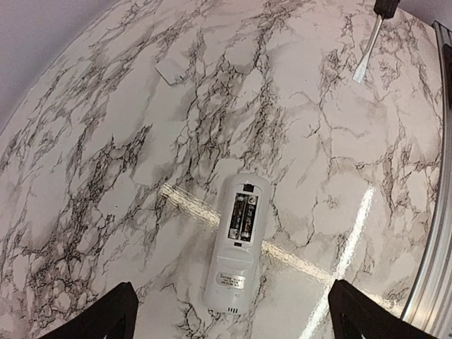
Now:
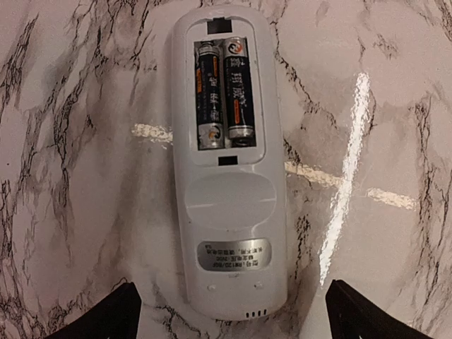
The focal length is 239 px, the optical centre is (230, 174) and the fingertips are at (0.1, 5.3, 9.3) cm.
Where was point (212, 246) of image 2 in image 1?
[223, 274]
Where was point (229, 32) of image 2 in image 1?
[251, 192]
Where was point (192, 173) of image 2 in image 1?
[223, 245]
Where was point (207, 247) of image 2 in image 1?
[221, 274]
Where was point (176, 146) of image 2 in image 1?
[219, 232]
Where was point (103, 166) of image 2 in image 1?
[180, 230]
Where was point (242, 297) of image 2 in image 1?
[229, 299]
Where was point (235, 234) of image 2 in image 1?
[233, 271]
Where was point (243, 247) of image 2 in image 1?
[235, 277]
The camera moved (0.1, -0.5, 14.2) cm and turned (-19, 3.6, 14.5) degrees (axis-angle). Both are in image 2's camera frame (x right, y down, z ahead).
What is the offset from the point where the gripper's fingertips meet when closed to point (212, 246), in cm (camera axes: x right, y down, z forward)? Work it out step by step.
In image 1: (223, 274)
Lens distortion: too large to triangulate
Depth ≈ 8.5 cm
Right of the camera = (x - centre x) × depth / focal length = (212 - 230) × 8.5 / 239 = -0.6 cm
Down from the camera = (y - centre y) × depth / focal length = (246 - 174) × 8.5 / 239 = 2.6 cm
From the fingertips = (right, down, depth) - fingertips = (-0.6, 2.6, 8.5) - (0.1, 5.3, 9.3) = (-0.7, -2.7, -0.8) cm
Between the fingers? no
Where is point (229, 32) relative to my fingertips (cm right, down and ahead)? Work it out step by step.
In image 1: (251, 192)
Lens distortion: too large to triangulate
Depth ≈ 8.5 cm
Right of the camera ≈ 0.0 cm
Down from the camera ≈ -5.7 cm
From the fingertips = (right, down, depth) - fingertips = (0.0, -5.7, 8.5) - (0.1, 5.3, 9.3) = (-0.1, -11.0, -0.8) cm
Between the fingers? no
